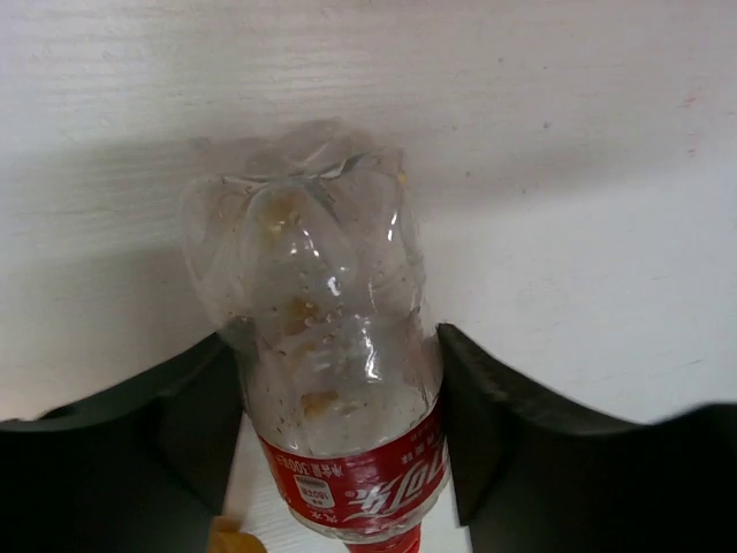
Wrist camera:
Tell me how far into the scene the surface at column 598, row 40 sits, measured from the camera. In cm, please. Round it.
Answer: 15
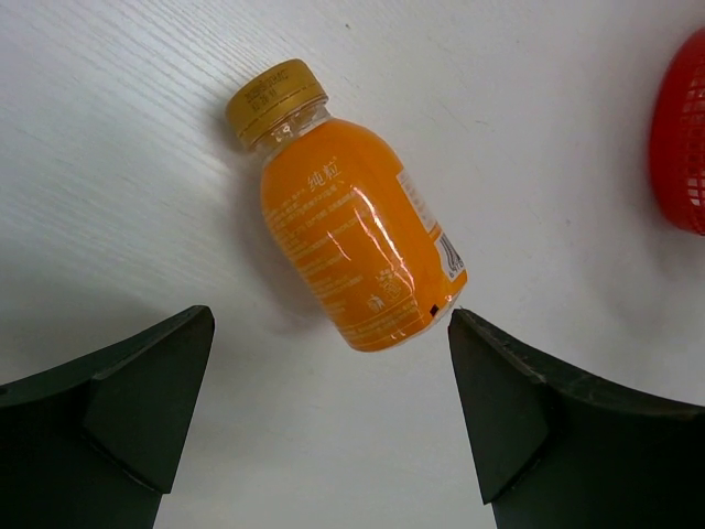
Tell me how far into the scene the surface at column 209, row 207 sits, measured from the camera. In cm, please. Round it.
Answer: 19
